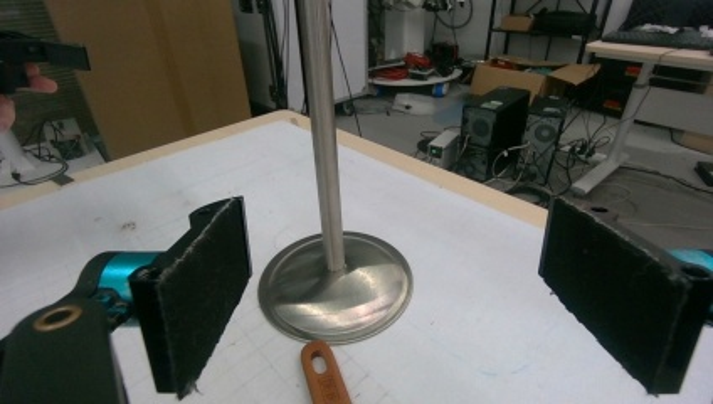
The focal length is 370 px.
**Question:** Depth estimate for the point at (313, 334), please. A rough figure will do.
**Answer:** 0.3 m.

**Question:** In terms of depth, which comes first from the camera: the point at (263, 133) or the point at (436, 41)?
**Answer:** The point at (263, 133), it seems.

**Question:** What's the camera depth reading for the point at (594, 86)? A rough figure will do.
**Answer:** 2.4 m or so.

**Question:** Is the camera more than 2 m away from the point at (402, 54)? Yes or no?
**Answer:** Yes.

